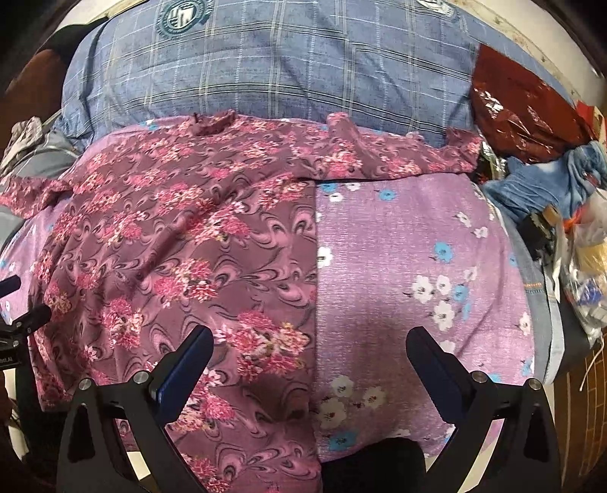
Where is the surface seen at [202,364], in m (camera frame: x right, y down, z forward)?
(-0.046, 0.047, 0.090)

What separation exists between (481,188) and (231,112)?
52.3 cm

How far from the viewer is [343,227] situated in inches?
9.81

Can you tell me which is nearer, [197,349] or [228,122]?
[197,349]

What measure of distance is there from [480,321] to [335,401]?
0.167 meters

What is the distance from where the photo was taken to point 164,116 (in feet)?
1.284

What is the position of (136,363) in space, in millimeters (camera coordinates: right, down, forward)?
(-140, 87, 144)

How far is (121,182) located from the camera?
27.1 centimetres

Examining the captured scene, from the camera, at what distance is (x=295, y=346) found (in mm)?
170

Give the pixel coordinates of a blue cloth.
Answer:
(554, 178)

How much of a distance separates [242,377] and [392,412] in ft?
0.384

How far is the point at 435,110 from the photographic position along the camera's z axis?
1.208 ft

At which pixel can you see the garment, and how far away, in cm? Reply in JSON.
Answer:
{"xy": [182, 250], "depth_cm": 20.9}

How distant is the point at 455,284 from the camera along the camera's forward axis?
0.216 metres

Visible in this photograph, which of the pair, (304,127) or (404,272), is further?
(304,127)

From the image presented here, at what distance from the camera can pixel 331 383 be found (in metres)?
0.161

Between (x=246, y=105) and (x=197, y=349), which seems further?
(x=246, y=105)

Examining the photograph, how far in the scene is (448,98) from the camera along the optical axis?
34.4 cm

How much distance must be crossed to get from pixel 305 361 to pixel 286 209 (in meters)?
0.154
